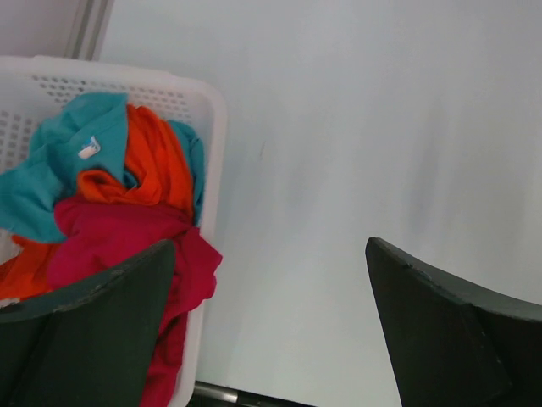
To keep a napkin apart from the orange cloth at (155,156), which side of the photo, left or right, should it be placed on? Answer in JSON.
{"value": "right"}
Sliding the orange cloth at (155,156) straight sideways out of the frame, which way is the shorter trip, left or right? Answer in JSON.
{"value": "left"}
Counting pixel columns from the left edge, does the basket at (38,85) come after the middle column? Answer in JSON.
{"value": "no"}
